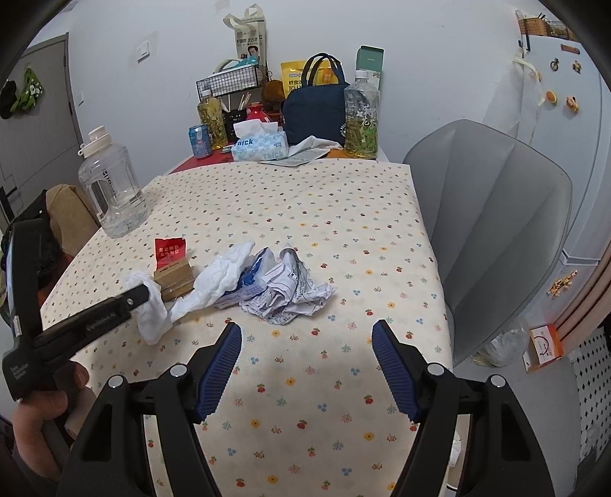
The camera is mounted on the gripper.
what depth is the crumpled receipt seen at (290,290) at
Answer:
About 19 cm from the camera.
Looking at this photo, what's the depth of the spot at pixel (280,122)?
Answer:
I'd estimate 69 cm.
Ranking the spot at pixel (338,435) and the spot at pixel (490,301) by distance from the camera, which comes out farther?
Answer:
That would be the spot at pixel (490,301).
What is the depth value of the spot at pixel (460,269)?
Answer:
It's about 51 cm away.
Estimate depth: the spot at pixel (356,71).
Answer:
I'd estimate 41 cm.
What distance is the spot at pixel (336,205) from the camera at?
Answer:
The camera is 37 cm from the spot at pixel (336,205).
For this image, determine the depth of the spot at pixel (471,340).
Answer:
About 41 cm.
